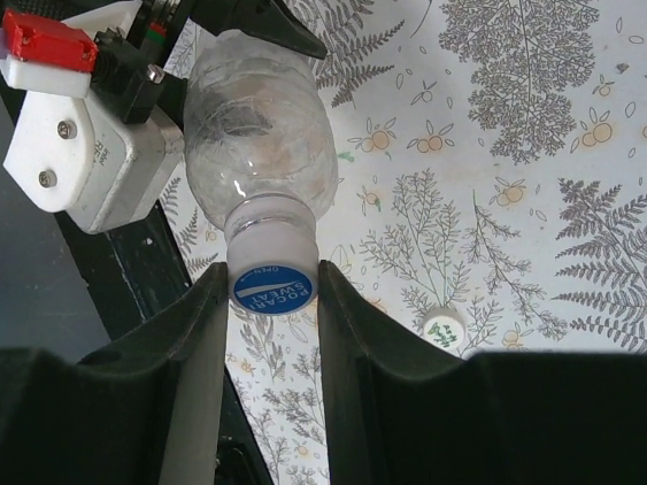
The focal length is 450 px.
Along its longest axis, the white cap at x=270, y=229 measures 1.6 in.
